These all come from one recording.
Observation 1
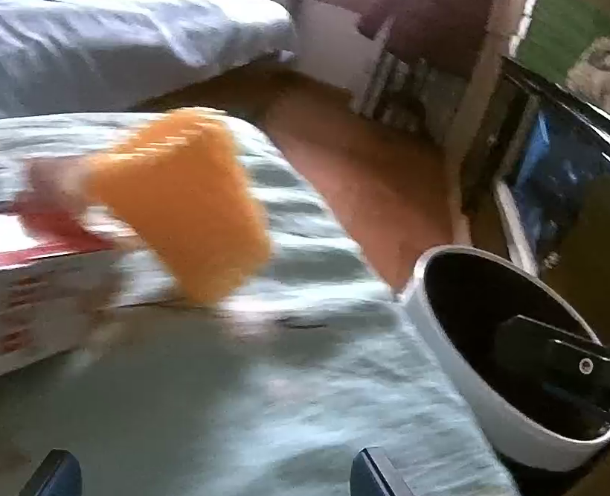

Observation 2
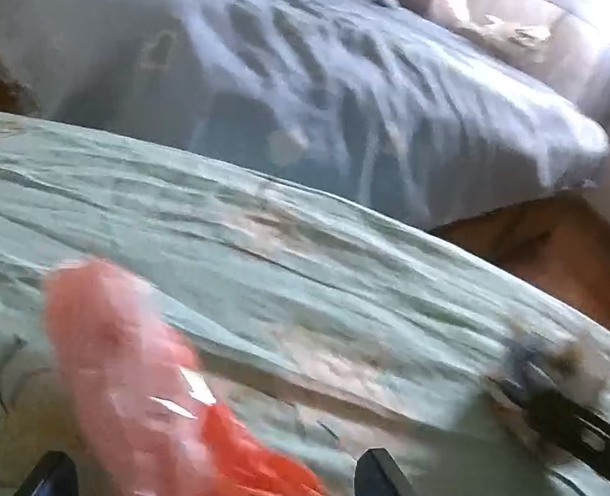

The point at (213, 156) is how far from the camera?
In this image, the depth of the point at (213, 156) is roughly 30 cm.
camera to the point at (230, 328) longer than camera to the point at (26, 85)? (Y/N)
N
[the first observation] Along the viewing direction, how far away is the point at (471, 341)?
The point at (471, 341) is at a depth of 41 cm.
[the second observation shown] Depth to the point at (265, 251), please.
The point at (265, 251) appears at a camera distance of 21 cm.
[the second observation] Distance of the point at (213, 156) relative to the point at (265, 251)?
The 3D distance between the point at (265, 251) and the point at (213, 156) comes to 12 cm.
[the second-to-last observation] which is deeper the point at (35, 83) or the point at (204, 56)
For the point at (35, 83) versus the point at (204, 56), the deeper object is the point at (204, 56).
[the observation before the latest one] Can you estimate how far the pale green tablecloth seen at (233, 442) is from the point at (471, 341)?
The Euclidean distance from the point at (471, 341) to the pale green tablecloth seen at (233, 442) measures 32 cm.
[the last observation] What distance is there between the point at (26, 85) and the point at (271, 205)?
Straight-line distance, the point at (26, 85) to the point at (271, 205): 37 cm.
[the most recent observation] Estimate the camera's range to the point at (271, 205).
The point at (271, 205) sits 24 cm from the camera.
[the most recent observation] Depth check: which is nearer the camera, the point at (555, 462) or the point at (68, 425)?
The point at (555, 462) and the point at (68, 425) differ in depth, and the closer of them is the point at (68, 425).
